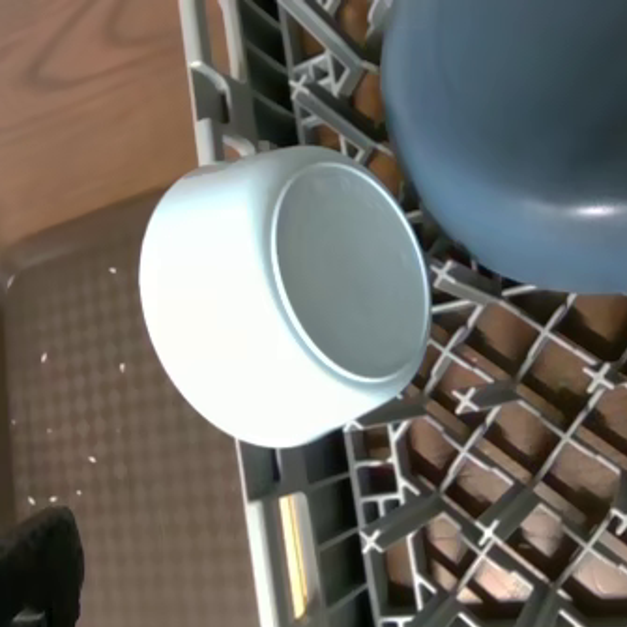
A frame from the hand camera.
alignment offset from the gripper axis to the bowl located at <296, 298>:
Left: 30 millimeters / up: 3 millimeters
fingertips to the rack located at <549, 466>:
237 millimeters
the bowl located at <296, 298> along-axis distance ahead of gripper:
104 millimeters
